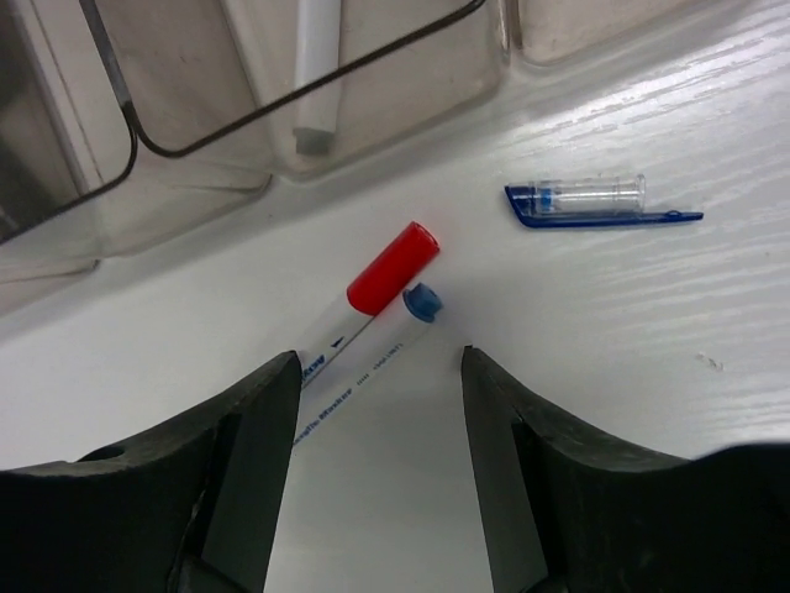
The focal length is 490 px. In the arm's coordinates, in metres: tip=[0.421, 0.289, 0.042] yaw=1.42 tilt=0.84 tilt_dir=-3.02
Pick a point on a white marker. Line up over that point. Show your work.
White marker: at (309, 33)
Where the gripper would land: (388, 358)
Offset right in the picture ≈ -0.020 m
Offset up in the picture ≈ 0.100 m
Picture right, in the arm's axes = (cos(yaw), sin(yaw)) = (cos(1.42), sin(1.42)) = (0.150, 0.989)
Picture up, in the arm's axes = (-sin(yaw), cos(yaw)) = (-0.989, 0.150)
Move = offset right × picture right + offset up × picture up = -0.020 × (0.150, 0.989) + 0.100 × (-0.989, 0.150) = (-0.102, -0.005) m
New position = tip + move = (0.421, 0.289) + (-0.102, -0.005) = (0.319, 0.284) m
Distance to move = √((-0.102)² + (-0.005)²) = 0.102 m
Lined up already (within 0.02 m)? 0.102 ≥ 0.02, so no
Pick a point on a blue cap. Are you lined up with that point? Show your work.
Blue cap: at (421, 299)
Where the gripper would land: (388, 358)
Offset right in the picture ≈ 0.012 m
Offset up in the picture ≈ 0.019 m
Picture right, in the arm's axes = (cos(yaw), sin(yaw)) = (cos(1.42), sin(1.42)) = (0.150, 0.989)
Picture up, in the arm's axes = (-sin(yaw), cos(yaw)) = (-0.989, 0.150)
Move = offset right × picture right + offset up × picture up = 0.012 × (0.150, 0.989) + 0.019 × (-0.989, 0.150) = (-0.017, 0.015) m
New position = tip + move = (0.421, 0.289) + (-0.017, 0.015) = (0.404, 0.304) m
Distance to move = √((-0.017)² + 0.015²) = 0.023 m
Lined up (within 0.02 m)? 0.023 ≥ 0.02, so no
